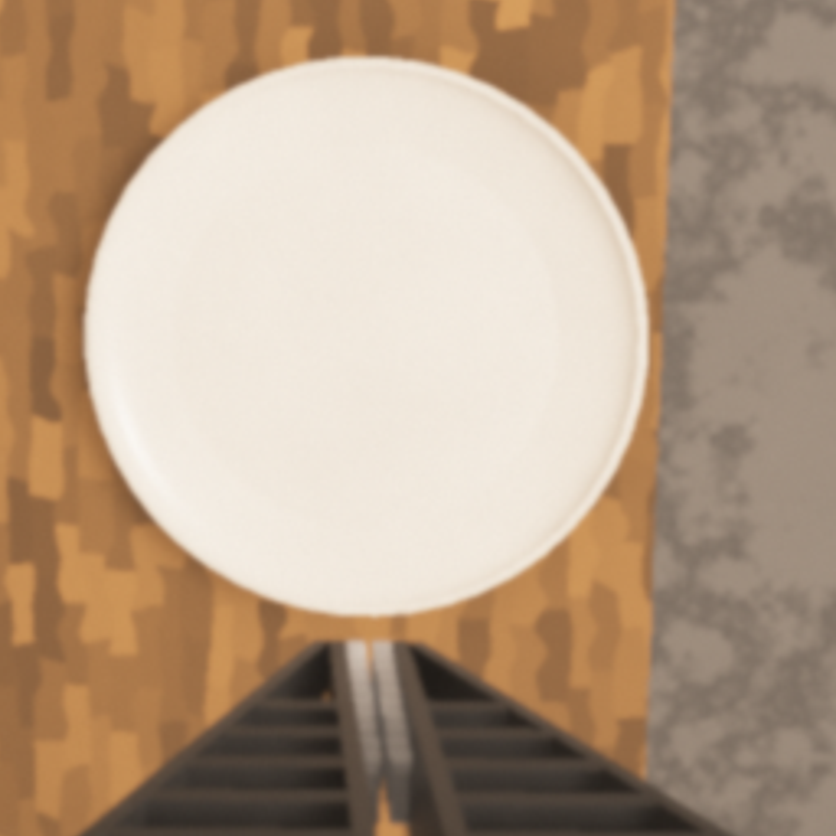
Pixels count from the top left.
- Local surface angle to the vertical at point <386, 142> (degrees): 82
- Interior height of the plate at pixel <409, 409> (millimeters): 11
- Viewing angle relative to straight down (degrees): 11
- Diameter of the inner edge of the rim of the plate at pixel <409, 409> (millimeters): 185
